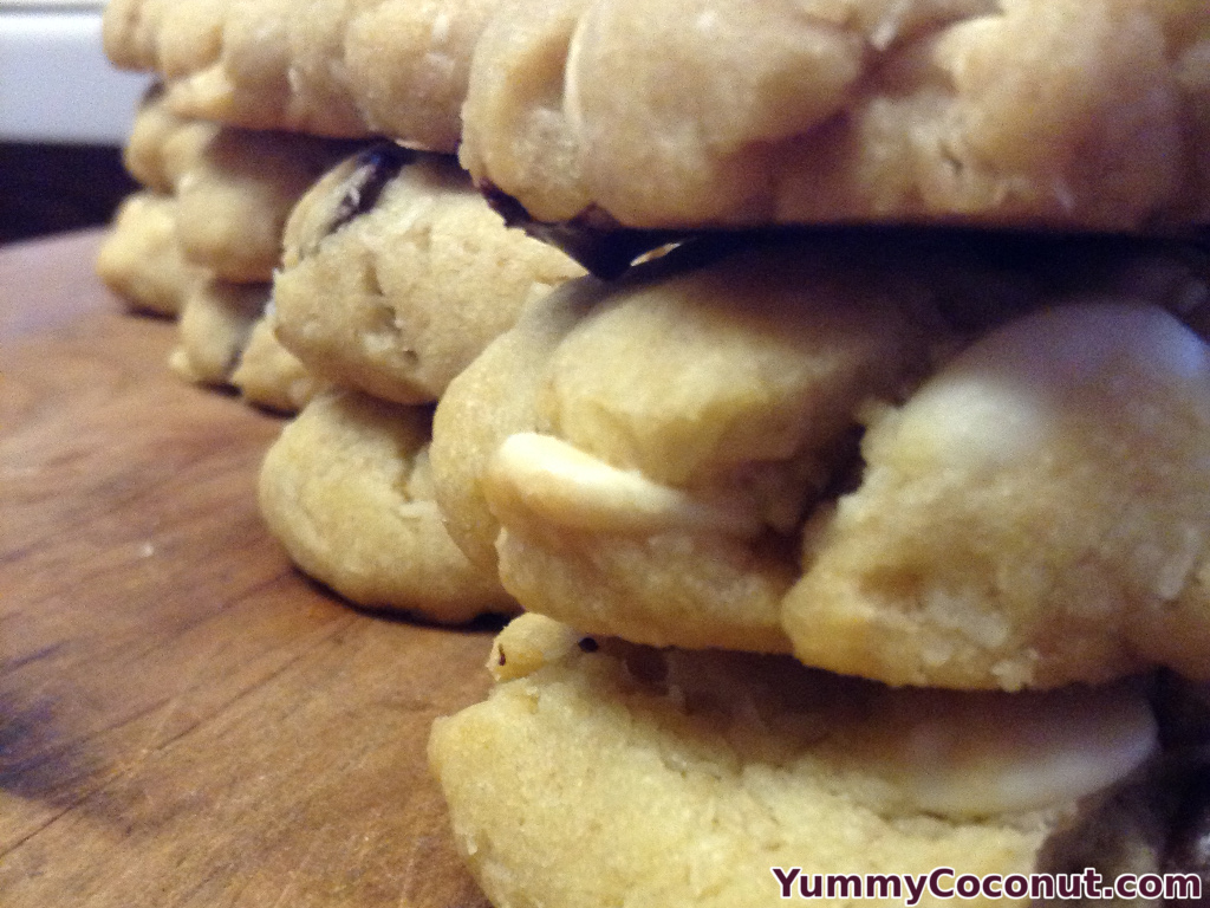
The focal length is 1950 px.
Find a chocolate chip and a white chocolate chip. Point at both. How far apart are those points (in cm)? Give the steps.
Chocolate chip: pixel (583, 235), depth ~ 9.0 cm
White chocolate chip: pixel (1007, 747), depth ~ 8.0 cm
Gap in the image plane ~ 2.8 cm
Depth gap = 9.0 - 8.0 = 1.0 cm
Distance = sqrt(gap in the image plane**2 + depth gap**2) = sqrt(2.8**2 + 1.0**2) = 3.0 cm
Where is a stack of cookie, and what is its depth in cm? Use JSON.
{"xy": [390, 370], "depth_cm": 11.6}
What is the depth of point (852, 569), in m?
0.076
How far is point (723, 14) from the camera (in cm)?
7.4
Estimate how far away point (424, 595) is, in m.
0.118
